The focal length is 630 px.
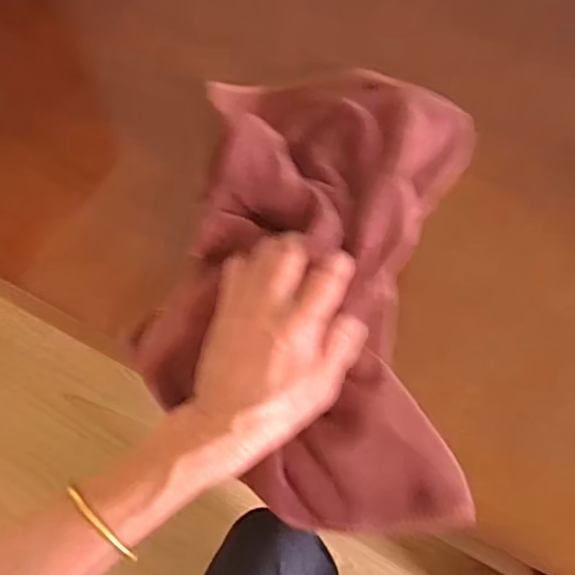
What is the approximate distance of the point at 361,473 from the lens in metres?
0.376

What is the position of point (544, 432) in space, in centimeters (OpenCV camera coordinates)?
(17.1, 9.7, 40.6)

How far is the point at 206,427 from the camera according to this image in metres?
0.363

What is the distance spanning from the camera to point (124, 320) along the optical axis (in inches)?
17.54

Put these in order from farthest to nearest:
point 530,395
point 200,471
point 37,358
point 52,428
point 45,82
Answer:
point 37,358 → point 52,428 → point 45,82 → point 530,395 → point 200,471

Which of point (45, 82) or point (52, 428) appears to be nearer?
point (45, 82)

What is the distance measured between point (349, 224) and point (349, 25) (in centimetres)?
24.4

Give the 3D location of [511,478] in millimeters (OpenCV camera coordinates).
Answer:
(147, 125, 399)

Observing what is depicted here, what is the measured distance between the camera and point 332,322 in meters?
0.399

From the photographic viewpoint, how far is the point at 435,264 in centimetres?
46.8

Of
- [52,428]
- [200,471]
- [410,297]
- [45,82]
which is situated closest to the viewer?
[200,471]

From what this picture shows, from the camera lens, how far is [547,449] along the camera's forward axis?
0.402m

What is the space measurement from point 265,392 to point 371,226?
5.66 inches

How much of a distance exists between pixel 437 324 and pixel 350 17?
31.1 centimetres

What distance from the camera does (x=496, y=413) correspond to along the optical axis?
16.47 inches

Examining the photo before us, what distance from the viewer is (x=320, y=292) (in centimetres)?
40.6

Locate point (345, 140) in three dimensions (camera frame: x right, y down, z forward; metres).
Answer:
(0.044, -0.108, 0.466)

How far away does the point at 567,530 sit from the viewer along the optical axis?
37.8 centimetres

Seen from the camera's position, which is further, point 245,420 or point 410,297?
point 410,297

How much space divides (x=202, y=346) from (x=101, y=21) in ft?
1.142

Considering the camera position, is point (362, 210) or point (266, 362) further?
point (362, 210)

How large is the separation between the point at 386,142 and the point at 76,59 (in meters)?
0.297

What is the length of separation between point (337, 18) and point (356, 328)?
1.070 ft
